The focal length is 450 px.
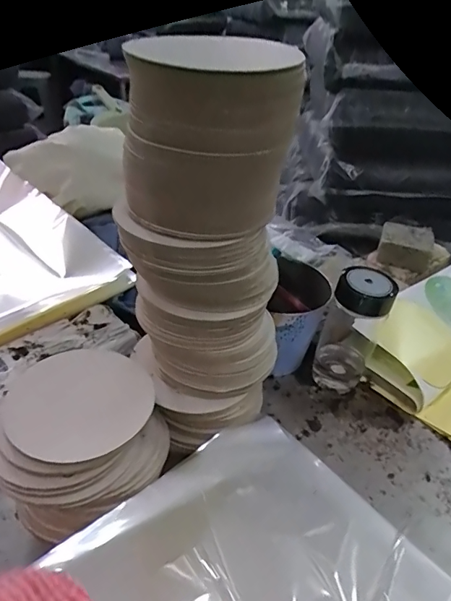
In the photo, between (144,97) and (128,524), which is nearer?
(144,97)

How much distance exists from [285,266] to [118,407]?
1.284 feet

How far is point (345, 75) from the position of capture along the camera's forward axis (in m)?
1.564

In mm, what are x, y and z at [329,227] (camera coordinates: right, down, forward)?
(416, -289, 1786)

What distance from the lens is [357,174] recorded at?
1.639 metres

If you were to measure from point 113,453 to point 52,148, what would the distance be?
611 mm

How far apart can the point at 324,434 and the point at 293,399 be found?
0.069 metres

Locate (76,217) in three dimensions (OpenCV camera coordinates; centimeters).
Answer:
(-27.0, -15.0, 81.2)

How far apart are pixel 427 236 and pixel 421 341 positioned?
29.6 cm

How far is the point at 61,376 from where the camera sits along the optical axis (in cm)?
48.1

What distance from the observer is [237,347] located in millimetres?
492

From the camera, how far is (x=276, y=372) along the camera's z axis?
69.2 centimetres

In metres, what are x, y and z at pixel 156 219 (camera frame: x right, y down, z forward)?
(-0.063, -0.074, 0.409)

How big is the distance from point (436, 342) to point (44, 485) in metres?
0.598

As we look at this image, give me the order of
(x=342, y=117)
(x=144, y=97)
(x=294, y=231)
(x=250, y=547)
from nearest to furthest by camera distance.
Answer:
1. (x=144, y=97)
2. (x=250, y=547)
3. (x=294, y=231)
4. (x=342, y=117)

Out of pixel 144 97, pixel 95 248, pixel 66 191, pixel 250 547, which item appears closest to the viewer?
pixel 144 97

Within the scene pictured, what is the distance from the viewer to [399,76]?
1.500 metres

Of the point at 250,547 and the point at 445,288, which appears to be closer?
the point at 250,547

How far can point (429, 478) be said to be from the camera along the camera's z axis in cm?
56.9

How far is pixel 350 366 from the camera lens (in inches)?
27.41

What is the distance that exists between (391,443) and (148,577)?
359 mm

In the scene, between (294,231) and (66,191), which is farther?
(294,231)

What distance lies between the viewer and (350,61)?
1.510 metres
